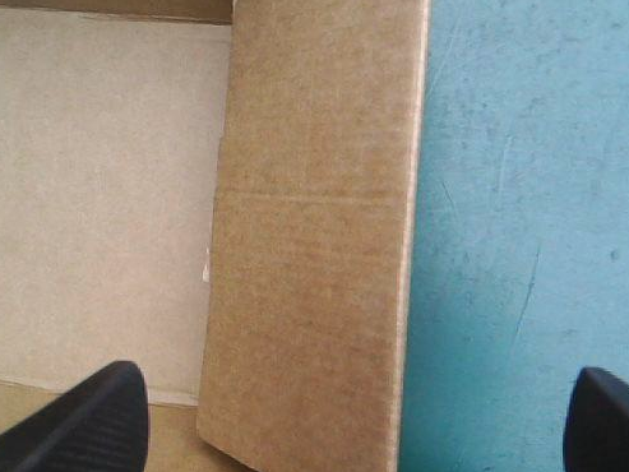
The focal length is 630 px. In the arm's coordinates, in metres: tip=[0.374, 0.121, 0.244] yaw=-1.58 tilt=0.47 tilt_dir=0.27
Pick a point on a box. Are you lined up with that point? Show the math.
Box: at (92, 253)
Spot straight below the gripper: (375, 384)
Offset right in the picture ≈ -0.144 m
Offset up in the picture ≈ 0.041 m
Picture right, in the arm's axes = (cos(yaw), sin(yaw)) = (cos(-1.58), sin(-1.58)) = (-0.009, -1.000)
Picture up, in the arm's axes = (-sin(yaw), cos(yaw)) = (1.000, -0.009)
Move = offset right * picture right + offset up * picture up = -0.144 * (-0.009, -1.000) + 0.041 * (1.000, -0.009) = (0.042, 0.144) m
Target = tip + move = (0.374, 0.121) + (0.042, 0.144) = (0.416, 0.265) m
Length of the move = sqrt(0.042^2 + 0.144^2) = 0.150 m
Lined up (within 0.02 m)? 0.150 >= 0.02, so no
